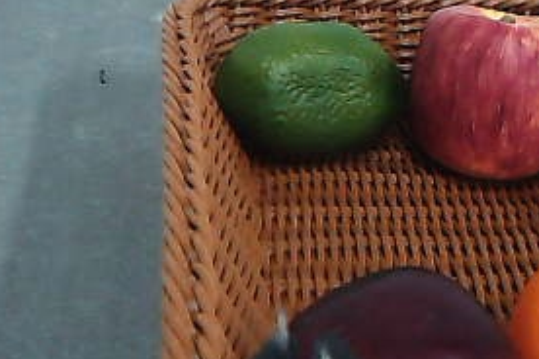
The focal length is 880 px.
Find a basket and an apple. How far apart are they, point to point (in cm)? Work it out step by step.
Basket: at (262, 235), depth ≈ 34.0 cm
Apple: at (497, 75), depth ≈ 34.4 cm
Difference in the image plane ≈ 11.0 cm
Depth difference = 34.4 - 34.0 = 0.4 cm
Total distance = √(difference in the image plane² + depth difference²) = √(11.0² + 0.4²) = 11.0 cm
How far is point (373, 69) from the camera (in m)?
0.368
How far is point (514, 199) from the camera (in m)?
0.374
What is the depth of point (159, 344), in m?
0.301
